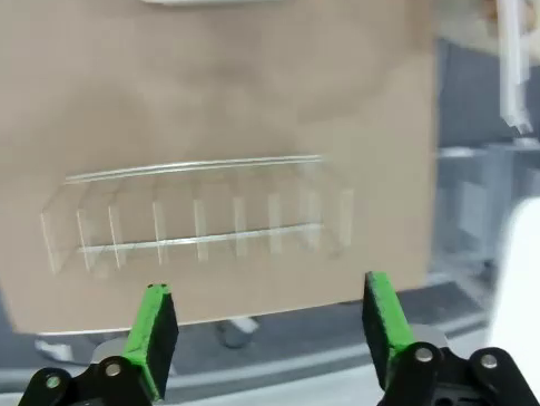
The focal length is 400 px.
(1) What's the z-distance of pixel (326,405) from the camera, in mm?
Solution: about 1568 mm
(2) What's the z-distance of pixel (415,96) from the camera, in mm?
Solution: about 472 mm
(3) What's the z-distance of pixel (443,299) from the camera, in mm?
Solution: about 1705 mm
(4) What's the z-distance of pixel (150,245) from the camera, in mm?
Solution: about 464 mm
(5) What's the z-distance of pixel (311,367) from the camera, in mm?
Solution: about 1787 mm
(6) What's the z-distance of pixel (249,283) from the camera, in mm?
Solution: about 504 mm
